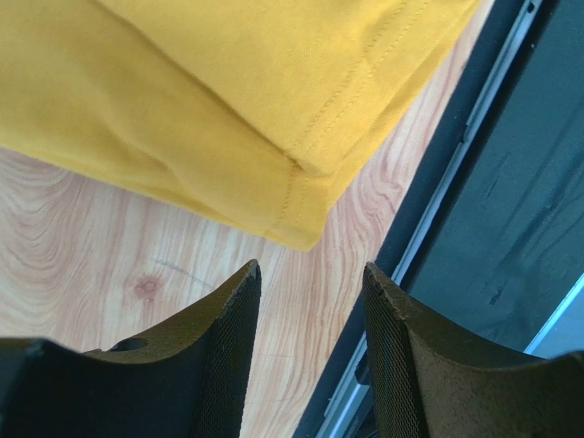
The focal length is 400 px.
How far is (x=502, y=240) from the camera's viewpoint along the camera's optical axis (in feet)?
0.730

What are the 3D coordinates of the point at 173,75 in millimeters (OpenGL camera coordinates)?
(-44, 54, -150)

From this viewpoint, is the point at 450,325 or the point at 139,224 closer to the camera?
the point at 450,325

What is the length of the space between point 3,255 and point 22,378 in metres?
0.180

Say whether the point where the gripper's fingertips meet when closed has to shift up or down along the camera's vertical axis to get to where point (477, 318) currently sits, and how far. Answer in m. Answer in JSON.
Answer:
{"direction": "down", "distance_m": 0.045}

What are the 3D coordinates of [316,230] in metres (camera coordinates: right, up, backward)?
(0.011, -0.005, -0.178)

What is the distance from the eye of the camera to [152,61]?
0.146 meters

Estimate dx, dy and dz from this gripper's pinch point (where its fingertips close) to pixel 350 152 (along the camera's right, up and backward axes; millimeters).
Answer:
(18, 49, -20)

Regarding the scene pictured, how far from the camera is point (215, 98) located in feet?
0.509

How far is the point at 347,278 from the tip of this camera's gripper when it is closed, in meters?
0.078

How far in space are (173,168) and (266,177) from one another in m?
0.038

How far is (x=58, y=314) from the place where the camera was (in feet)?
0.662

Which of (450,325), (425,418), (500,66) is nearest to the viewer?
(425,418)

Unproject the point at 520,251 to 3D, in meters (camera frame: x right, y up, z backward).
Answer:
(0.137, -0.019, -0.228)

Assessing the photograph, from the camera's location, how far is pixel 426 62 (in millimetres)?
158

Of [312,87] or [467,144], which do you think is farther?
[467,144]

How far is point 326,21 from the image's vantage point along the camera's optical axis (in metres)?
0.144

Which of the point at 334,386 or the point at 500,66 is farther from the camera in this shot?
the point at 334,386

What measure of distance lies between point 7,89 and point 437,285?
22.7cm

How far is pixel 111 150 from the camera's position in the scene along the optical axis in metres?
0.162

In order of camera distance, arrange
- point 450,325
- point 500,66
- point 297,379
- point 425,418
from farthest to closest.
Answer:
point 297,379 > point 500,66 > point 450,325 > point 425,418

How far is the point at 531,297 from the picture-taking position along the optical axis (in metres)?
0.249

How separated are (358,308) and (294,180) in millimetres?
105

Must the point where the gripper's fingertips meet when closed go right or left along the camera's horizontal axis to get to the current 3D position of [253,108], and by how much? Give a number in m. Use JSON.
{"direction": "left", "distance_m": 0.021}

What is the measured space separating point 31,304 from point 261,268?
0.367 feet

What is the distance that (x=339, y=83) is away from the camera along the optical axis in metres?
0.150

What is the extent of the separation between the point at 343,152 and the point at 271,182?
3.3 centimetres
